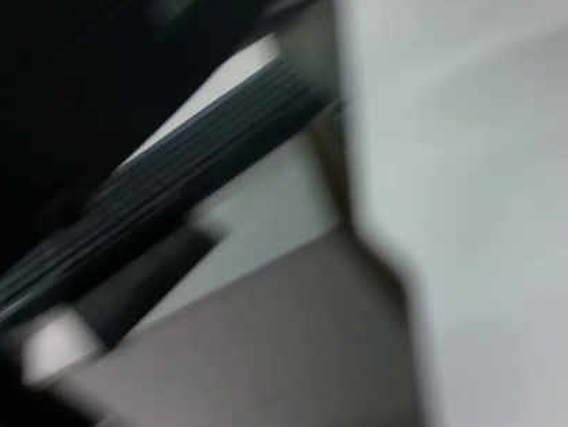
Let me know the depth of point <521, 153>. -> 44cm
distance from point <521, 153> to point <432, 255>? -> 7cm
Report the depth value at point <367, 401>. -> 97cm
Distance of point <94, 374> from the lens? -> 87cm
Tell me by how much point <259, 368> is farther from the camera than point <432, 255>. -> 48cm
how far away is point <45, 209> from the camera in this shot -> 84cm
